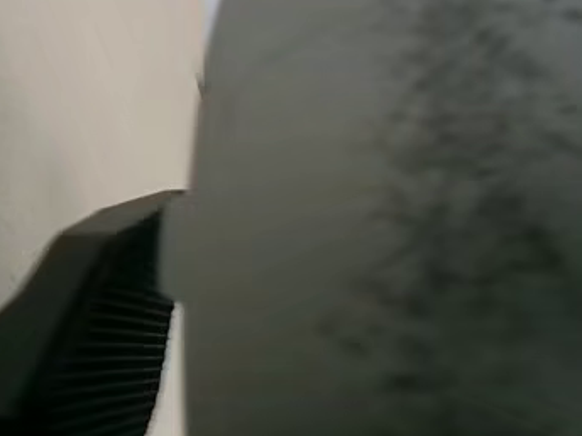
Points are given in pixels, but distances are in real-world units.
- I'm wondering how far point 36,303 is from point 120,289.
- ~1cm
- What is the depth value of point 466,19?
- ~6cm
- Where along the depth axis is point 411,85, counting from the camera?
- ~6cm
